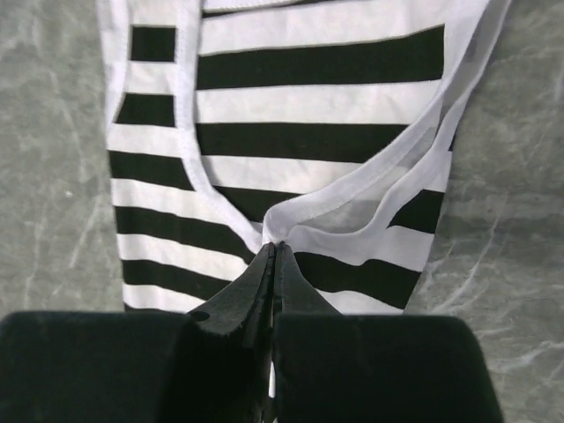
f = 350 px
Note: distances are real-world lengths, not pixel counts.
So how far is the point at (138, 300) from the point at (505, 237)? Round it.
Approx. 10 in
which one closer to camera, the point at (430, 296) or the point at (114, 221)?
The point at (430, 296)
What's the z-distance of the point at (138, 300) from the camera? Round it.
Approx. 10 in
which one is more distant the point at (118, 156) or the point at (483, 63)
The point at (118, 156)
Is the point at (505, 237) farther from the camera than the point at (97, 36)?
No
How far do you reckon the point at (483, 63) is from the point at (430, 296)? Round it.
Approx. 4 in
